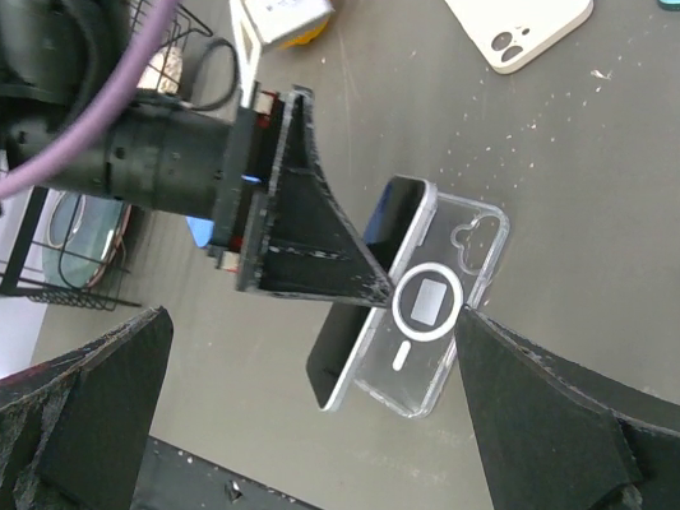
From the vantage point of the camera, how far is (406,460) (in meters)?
0.33

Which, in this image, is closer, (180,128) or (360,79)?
(180,128)

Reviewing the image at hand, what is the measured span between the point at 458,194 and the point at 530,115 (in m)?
0.07

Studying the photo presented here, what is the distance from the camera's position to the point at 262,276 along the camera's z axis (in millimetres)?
238

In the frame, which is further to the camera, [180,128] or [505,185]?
[505,185]

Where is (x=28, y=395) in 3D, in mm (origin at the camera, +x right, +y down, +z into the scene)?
(-51, 23, 80)

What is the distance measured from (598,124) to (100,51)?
285mm

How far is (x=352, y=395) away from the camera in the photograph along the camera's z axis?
14.66 inches

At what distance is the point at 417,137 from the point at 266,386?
24.6 cm

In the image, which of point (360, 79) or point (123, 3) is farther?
point (360, 79)

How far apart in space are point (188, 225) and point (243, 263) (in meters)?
0.37

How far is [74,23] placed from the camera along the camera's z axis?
0.19 m

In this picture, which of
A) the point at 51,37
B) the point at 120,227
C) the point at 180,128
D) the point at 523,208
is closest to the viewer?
the point at 51,37

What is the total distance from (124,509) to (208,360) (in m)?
0.39

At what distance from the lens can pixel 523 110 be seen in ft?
1.15

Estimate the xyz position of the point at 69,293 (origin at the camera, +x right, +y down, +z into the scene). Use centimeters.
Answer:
(-31.6, 4.6, 57.2)

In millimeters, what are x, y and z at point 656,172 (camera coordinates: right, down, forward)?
(180, -47, 287)

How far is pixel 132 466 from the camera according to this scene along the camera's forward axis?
117 mm

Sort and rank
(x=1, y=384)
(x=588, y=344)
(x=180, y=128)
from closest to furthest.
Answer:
(x=1, y=384)
(x=180, y=128)
(x=588, y=344)

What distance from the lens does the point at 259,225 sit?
22.3cm

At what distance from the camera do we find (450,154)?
14.90 inches

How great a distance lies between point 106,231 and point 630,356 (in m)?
0.58

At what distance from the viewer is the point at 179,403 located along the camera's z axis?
19.58 inches
